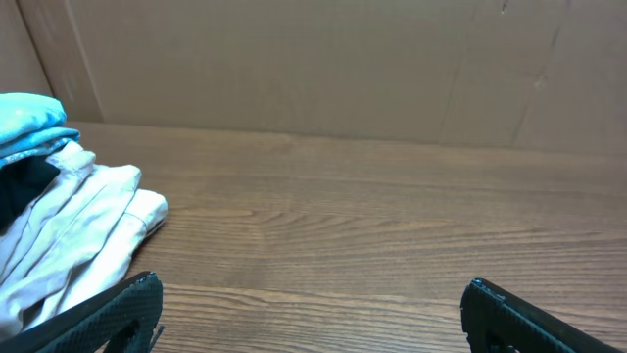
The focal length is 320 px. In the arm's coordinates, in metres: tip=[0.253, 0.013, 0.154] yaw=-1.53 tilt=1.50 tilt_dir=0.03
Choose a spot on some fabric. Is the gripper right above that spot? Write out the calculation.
Fabric: pixel (33, 136)
Spot straight below the gripper: below the image
Offset right in the image ≈ -0.246 m
Offset up in the image ≈ 0.194 m
Image right, in the arm's axes = (cos(yaw), sin(yaw)) = (cos(-1.53), sin(-1.53)) = (0.041, -0.999)
Image up, in the arm's axes = (-sin(yaw), cos(yaw)) = (0.999, 0.041)
Move = offset right * image right + offset up * image up = -0.246 * (0.041, -0.999) + 0.194 * (0.999, 0.041) = (0.184, 0.254) m
Goal = tip + move = (0.253, 0.013) + (0.184, 0.254) = (0.437, 0.267) m
Length of the move = sqrt(0.184^2 + 0.254^2) = 0.314 m
Lined up (within 0.02 m)? 0.314 >= 0.02, so no
